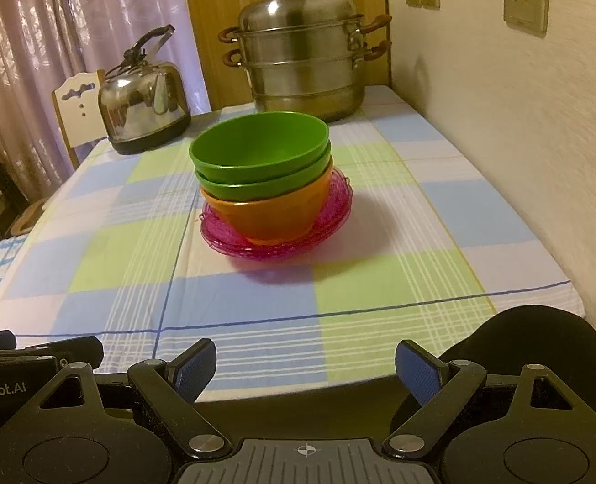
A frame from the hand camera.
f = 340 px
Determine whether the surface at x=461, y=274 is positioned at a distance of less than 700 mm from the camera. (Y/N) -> Y
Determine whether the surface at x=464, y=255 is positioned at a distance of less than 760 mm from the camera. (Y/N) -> Y
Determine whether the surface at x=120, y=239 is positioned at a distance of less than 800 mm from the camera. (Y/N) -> Y
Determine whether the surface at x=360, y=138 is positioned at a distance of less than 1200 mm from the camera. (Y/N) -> Y
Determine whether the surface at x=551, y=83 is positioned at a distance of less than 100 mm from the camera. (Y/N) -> N
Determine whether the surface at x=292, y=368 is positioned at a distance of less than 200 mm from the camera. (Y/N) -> N
